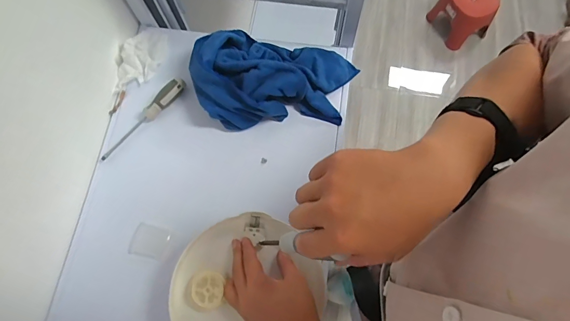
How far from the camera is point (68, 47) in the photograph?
1.819 ft

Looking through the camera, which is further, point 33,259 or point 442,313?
point 33,259

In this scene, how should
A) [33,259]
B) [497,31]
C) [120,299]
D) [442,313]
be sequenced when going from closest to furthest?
[442,313] → [33,259] → [120,299] → [497,31]

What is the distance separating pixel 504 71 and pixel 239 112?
0.36 metres

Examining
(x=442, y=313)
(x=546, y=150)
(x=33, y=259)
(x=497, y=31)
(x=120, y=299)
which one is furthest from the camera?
(x=497, y=31)

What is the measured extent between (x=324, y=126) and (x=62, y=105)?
42.7 cm

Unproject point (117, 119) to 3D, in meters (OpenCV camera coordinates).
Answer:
(-0.297, -0.073, 0.620)

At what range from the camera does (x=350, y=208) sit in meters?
0.27

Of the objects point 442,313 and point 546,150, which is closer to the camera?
point 546,150

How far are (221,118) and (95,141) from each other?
22.6cm

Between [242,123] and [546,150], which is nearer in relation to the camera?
[546,150]

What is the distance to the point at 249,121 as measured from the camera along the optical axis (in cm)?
57.8

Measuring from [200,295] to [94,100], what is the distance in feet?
1.24

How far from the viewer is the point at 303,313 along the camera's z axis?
16.76 inches

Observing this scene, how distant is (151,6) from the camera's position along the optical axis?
0.66 metres

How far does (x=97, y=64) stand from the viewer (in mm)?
592

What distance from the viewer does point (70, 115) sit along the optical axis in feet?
1.88

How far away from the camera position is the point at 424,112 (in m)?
1.56

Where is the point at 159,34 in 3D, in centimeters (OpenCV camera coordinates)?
(-23.4, -23.5, 65.5)

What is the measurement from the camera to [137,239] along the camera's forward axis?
1.784 feet

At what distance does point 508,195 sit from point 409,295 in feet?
0.40

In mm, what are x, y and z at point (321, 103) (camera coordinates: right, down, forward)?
(61, -97, 591)

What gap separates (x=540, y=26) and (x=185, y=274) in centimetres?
195.4
